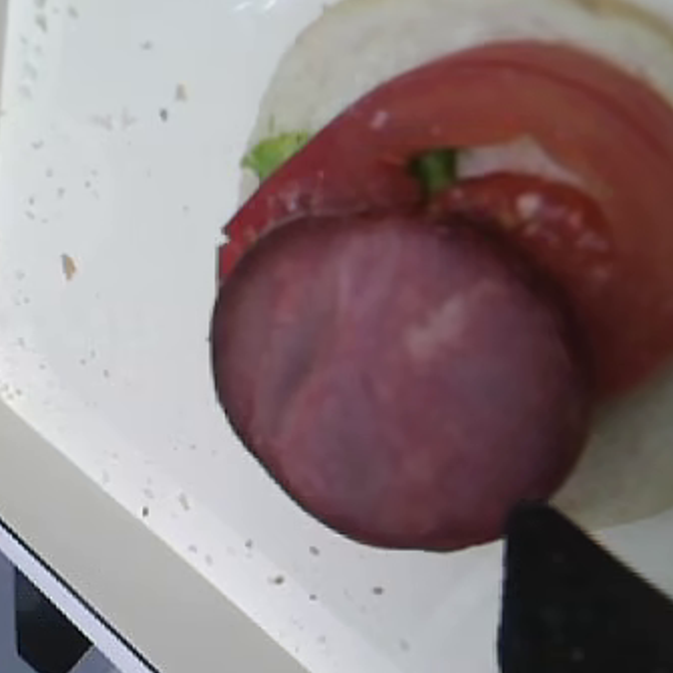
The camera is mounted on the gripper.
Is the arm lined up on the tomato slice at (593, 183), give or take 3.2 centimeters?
No
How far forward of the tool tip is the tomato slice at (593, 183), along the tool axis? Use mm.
29
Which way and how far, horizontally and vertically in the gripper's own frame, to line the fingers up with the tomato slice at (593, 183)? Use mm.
right: 48, up: 42
